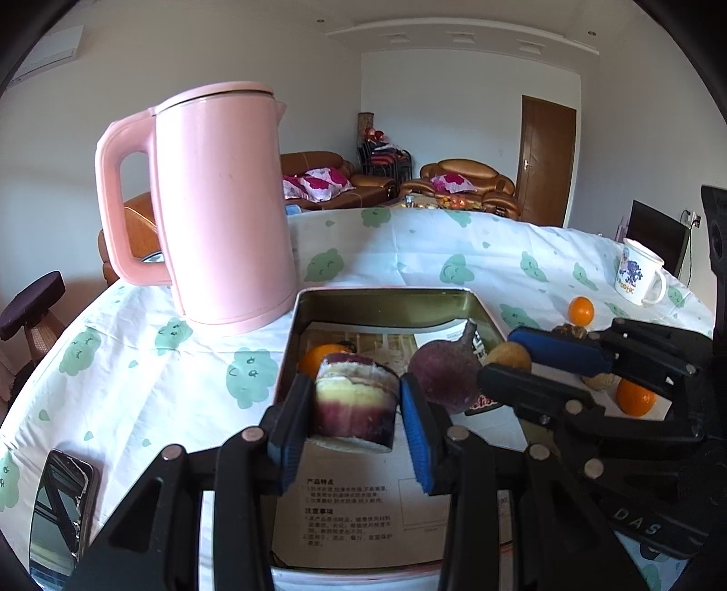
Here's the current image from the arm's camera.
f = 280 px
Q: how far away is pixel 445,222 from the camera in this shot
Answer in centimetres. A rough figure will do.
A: 39cm
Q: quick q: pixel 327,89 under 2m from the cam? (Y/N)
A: N
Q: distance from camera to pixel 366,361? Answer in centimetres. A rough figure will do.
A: 11cm
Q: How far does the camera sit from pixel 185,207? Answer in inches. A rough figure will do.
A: 7in
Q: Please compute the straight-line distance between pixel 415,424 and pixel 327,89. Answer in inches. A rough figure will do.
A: 169in
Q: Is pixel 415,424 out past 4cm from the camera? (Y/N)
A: Y
